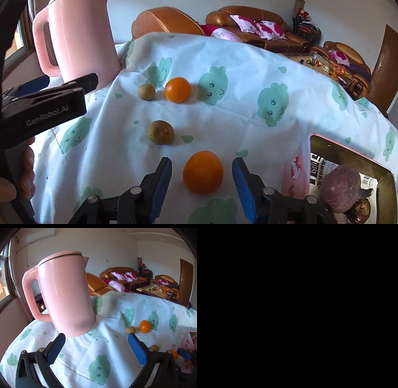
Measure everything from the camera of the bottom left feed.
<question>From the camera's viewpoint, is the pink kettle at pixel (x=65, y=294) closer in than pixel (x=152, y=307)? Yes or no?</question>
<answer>yes</answer>
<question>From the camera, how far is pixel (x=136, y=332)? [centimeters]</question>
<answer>It's 18.9 cm away.</answer>
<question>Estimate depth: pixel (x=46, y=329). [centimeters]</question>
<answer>It's about 20.7 cm away.</answer>
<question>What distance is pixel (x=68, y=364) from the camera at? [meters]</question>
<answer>That's 0.131 m.</answer>
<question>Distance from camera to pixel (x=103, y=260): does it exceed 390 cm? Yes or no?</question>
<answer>no</answer>
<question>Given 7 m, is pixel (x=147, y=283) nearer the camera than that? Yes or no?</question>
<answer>yes</answer>
